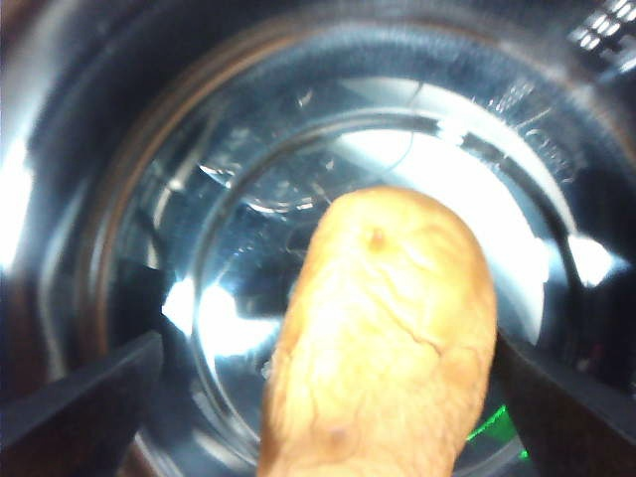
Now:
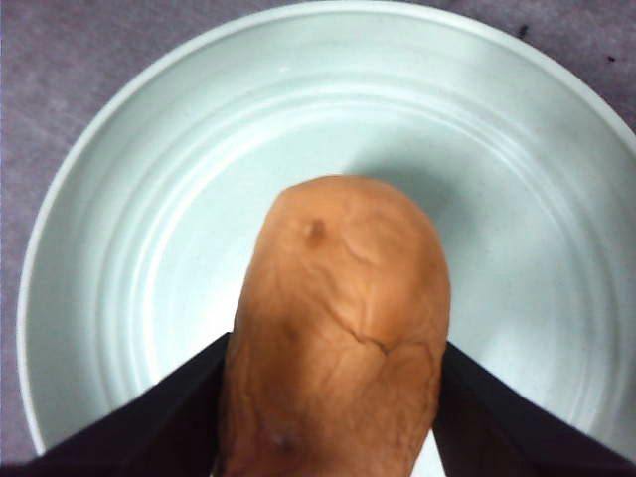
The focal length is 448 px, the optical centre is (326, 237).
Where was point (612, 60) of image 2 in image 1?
out of view
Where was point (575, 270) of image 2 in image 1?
out of view
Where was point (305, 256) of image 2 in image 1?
moved
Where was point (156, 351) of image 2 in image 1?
out of view
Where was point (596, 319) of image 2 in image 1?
out of view
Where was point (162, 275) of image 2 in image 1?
out of view
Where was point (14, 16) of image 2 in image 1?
out of view
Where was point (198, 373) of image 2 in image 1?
on the gripper
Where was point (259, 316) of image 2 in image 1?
moved
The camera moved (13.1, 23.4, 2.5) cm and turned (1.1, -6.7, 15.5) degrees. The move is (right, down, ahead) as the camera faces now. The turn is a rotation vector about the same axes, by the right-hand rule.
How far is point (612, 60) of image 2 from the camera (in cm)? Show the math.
Match in image 1: out of view, so can't triangulate
Depth by eye: about 14.0 cm
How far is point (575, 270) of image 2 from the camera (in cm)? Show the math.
Match in image 1: out of view, so can't triangulate
Depth by eye: about 13.2 cm
